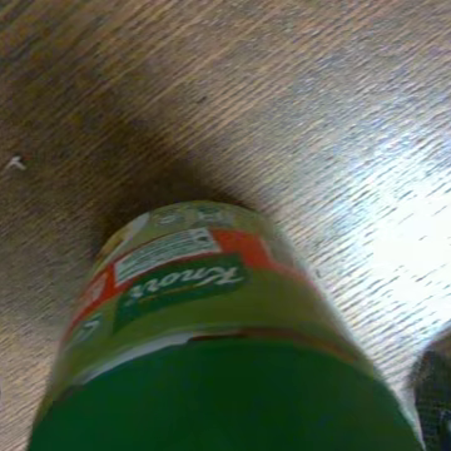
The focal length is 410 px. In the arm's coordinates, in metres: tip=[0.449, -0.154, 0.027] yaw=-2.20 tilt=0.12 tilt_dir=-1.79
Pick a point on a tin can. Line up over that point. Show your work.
Tin can: at (211, 362)
Going straight down, the gripper lands at: (197, 294)
Offset right in the image ≈ -0.003 m
Offset up in the image ≈ 0.031 m (measured parallel to the ground, though from here the point appears below the landing spot)
Image right, in the arm's axes = (cos(yaw), sin(yaw)) = (cos(-2.20), sin(-2.20)) = (-0.589, -0.808)
Image up, in the arm's axes = (-sin(yaw), cos(yaw)) = (0.808, -0.589)
Move = offset right × image right + offset up × image up = -0.003 × (-0.589, -0.808) + 0.031 × (0.808, -0.589) = (0.027, -0.016) m
Goal = tip + move = (0.449, -0.154) + (0.027, -0.016) = (0.476, -0.170) m
Length of the move = √(0.027² + (-0.016)²) = 0.031 m
Lined up before the move (within 0.02 m)? 0.031 ≥ 0.02, so no
